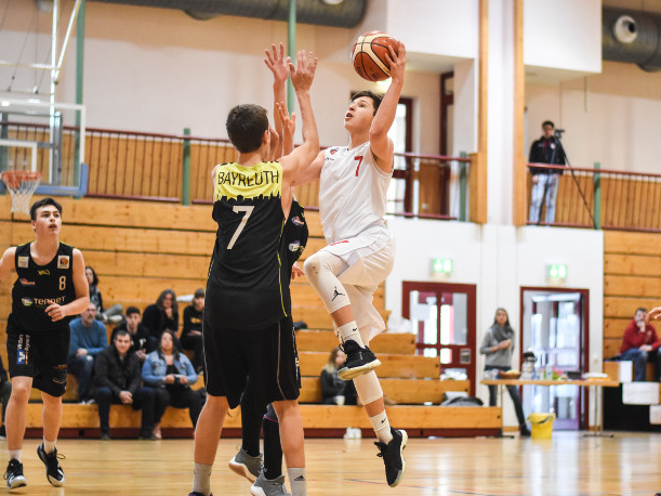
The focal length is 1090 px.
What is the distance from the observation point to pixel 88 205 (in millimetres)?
14465

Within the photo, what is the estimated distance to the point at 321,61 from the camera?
696 inches

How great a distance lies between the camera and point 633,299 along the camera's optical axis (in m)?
17.6

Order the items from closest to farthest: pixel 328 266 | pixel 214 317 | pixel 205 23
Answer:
pixel 214 317 → pixel 328 266 → pixel 205 23

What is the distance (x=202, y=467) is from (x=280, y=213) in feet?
3.56

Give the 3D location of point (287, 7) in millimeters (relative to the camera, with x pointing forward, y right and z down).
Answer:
(16453, -655, -3642)

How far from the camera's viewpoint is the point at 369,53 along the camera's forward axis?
18.4ft

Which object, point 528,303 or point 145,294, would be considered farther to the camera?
point 528,303

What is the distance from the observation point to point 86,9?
1635cm

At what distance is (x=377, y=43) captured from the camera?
5.62 metres

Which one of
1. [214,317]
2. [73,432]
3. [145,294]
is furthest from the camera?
[145,294]

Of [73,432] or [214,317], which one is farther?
[73,432]

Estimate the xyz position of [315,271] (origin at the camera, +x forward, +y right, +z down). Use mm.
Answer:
(5159, -72, 110)

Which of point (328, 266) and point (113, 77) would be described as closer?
point (328, 266)

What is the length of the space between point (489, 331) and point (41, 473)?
9.18m

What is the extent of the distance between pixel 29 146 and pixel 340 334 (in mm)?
8592

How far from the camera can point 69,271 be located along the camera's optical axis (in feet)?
20.3

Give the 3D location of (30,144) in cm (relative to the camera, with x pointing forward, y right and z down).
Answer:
(1281, -351, -121)

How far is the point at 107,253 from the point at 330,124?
4.70m

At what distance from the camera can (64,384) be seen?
626cm

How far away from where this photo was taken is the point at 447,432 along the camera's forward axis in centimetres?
1394

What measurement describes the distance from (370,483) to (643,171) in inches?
570

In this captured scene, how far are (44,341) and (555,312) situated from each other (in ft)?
41.6
